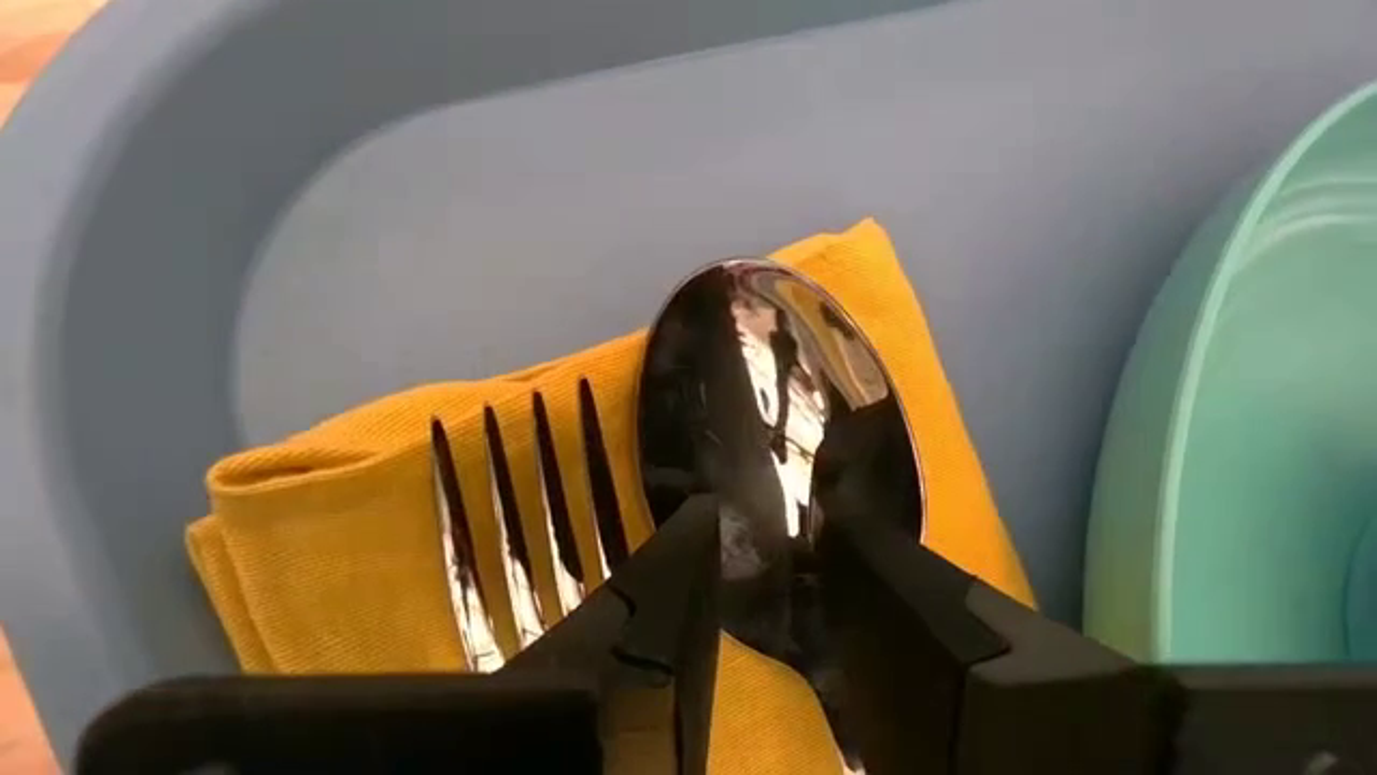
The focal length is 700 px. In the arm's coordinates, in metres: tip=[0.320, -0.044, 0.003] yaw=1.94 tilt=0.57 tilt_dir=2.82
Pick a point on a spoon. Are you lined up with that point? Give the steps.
Spoon: at (767, 384)
Where the gripper would land: (758, 517)
Gap right in the picture ≈ -0.003 m
Gap up in the picture ≈ 0.020 m
Picture right, in the arm's axes = (cos(yaw), sin(yaw)) = (cos(1.94), sin(1.94)) = (-0.361, 0.933)
Picture up, in the arm's axes = (-sin(yaw), cos(yaw)) = (-0.933, -0.361)
Move = gap right × picture right + gap up × picture up = -0.003 × (-0.361, 0.933) + 0.020 × (-0.933, -0.361) = (-0.018, -0.010) m
New position = tip + move = (0.320, -0.044) + (-0.018, -0.010) = (0.302, -0.054) m
Distance to move = √((-0.018)² + (-0.010)²) = 0.021 m
Lined up (within 0.02 m)? 0.021 ≥ 0.02, so no
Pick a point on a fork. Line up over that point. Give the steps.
Fork: at (476, 595)
Where the gripper would land: (758, 517)
Gap right in the picture ≈ -0.042 m
Gap up in the picture ≈ -0.009 m
Picture right, in the arm's axes = (cos(yaw), sin(yaw)) = (cos(1.94), sin(1.94)) = (-0.361, 0.933)
Picture up, in the arm's axes = (-sin(yaw), cos(yaw)) = (-0.933, -0.361)
Move = gap right × picture right + gap up × picture up = -0.042 × (-0.361, 0.933) + (-0.009) × (-0.933, -0.361) = (0.024, -0.036) m
New position = tip + move = (0.320, -0.044) + (0.024, -0.036) = (0.344, -0.080) m
Distance to move = √(0.024² + (-0.036)²) = 0.043 m
Already lined up (within 0.02 m)? 0.043 ≥ 0.02, so no
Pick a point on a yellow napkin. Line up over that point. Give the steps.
Yellow napkin: at (313, 545)
Where the gripper would land: (758, 517)
Gap right in the picture ≈ -0.062 m
Gap up in the picture ≈ -0.001 m
Picture right, in the arm's axes = (cos(yaw), sin(yaw)) = (cos(1.94), sin(1.94)) = (-0.361, 0.933)
Picture up, in the arm's axes = (-sin(yaw), cos(yaw)) = (-0.933, -0.361)
Move = gap right × picture right + gap up × picture up = -0.062 × (-0.361, 0.933) + (-0.001) × (-0.933, -0.361) = (0.023, -0.057) m
New position = tip + move = (0.320, -0.044) + (0.023, -0.057) = (0.343, -0.101) m
Distance to move = √(0.023² + (-0.057)²) = 0.061 m
Already lined up (within 0.02 m)? 0.061 ≥ 0.02, so no
